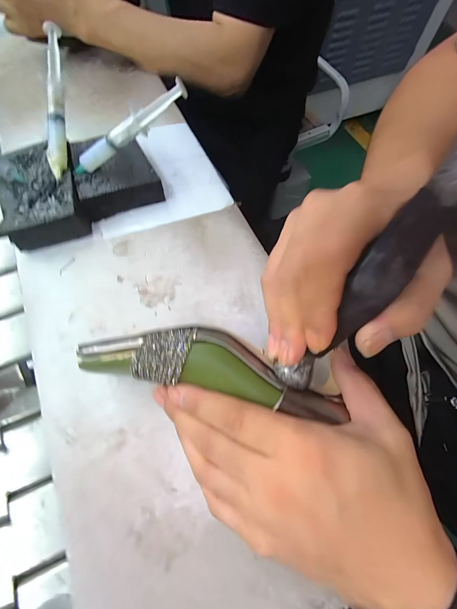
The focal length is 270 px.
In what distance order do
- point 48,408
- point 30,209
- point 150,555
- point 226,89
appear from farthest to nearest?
point 226,89 > point 30,209 > point 48,408 > point 150,555

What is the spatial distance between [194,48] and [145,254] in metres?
0.354

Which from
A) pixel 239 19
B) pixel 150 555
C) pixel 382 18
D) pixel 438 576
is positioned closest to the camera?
pixel 438 576

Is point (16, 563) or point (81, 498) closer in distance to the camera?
point (81, 498)

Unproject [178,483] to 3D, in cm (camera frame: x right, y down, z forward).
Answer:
(-3.9, 13.9, 21.0)

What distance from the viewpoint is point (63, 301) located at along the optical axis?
0.272 metres

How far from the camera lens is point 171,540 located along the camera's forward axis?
0.634ft

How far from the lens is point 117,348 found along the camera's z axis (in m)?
0.179

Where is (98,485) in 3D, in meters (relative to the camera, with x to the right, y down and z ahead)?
(-0.099, 0.138, 0.206)

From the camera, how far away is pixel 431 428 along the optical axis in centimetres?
30.2

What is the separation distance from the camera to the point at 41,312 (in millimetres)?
266

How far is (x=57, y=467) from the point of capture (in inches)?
8.40

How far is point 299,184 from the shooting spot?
99.4cm

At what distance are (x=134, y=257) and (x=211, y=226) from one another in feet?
0.305

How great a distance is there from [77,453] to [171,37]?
556 millimetres

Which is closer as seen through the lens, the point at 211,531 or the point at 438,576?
the point at 438,576

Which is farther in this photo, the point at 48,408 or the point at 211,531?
the point at 48,408

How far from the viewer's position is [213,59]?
1.385 feet

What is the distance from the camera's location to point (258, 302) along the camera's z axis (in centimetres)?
27.1

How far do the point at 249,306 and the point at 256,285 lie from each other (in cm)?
2.6

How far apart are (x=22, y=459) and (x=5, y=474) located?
17mm

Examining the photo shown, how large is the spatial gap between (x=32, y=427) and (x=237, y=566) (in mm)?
232

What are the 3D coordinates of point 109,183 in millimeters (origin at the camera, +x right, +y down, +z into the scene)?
(-129, -132, 293)
